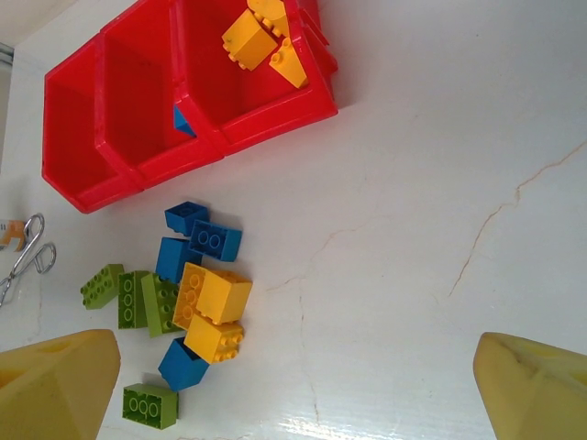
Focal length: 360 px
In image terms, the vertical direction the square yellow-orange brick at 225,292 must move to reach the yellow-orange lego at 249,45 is up.
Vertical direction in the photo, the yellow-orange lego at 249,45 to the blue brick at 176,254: down.
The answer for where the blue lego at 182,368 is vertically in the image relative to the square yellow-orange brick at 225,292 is down.
